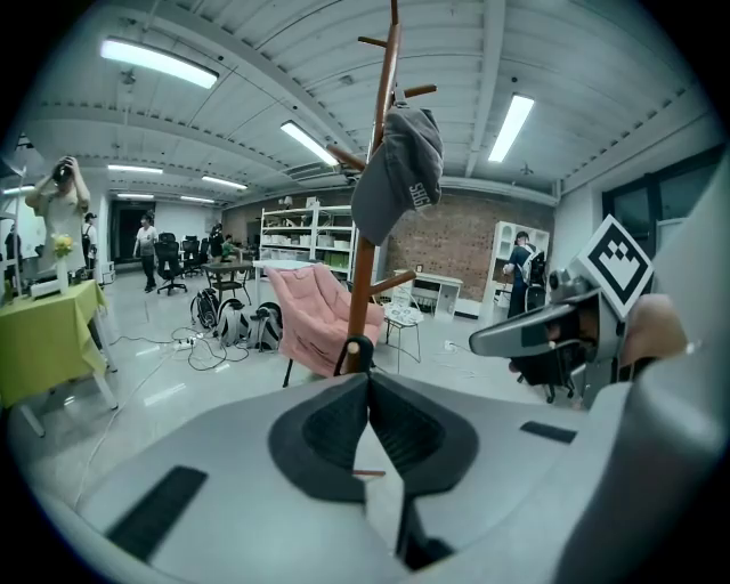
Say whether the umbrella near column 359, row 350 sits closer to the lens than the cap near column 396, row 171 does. no
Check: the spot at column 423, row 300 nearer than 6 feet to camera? no
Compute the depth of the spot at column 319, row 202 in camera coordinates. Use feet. 11.1
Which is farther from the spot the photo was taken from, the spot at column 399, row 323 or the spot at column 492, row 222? spot at column 492, row 222
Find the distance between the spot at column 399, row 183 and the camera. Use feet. 0.7
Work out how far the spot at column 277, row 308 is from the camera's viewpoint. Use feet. 5.2
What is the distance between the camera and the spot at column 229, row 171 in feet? 9.5
